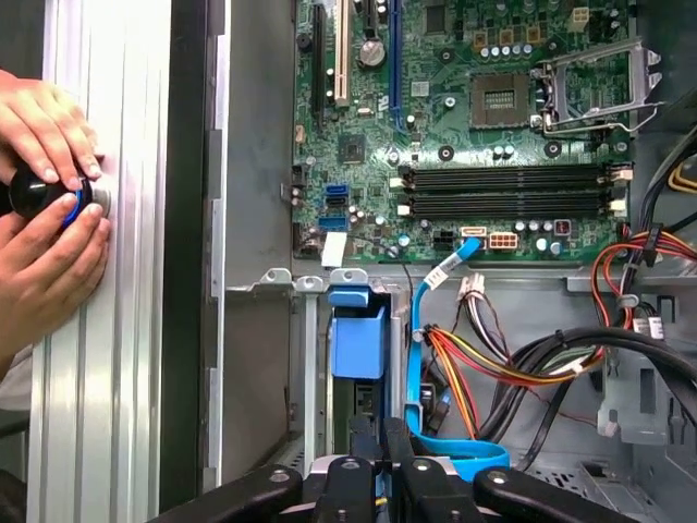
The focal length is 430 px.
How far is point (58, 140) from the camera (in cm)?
36.6
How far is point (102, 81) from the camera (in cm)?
40.9
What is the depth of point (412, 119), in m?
0.316
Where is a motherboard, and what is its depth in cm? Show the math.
Pixel: (455, 120)
Edge pixels: (294, 130), (629, 132)
Span in the image = sqrt((629 - 294)^2 + (132 - 130)^2) = 335 px
Actual span ≈ 24.2 cm
Depth = focal length * actual span / span in the image = 430 * 24.2 / 335 = 31.1 cm
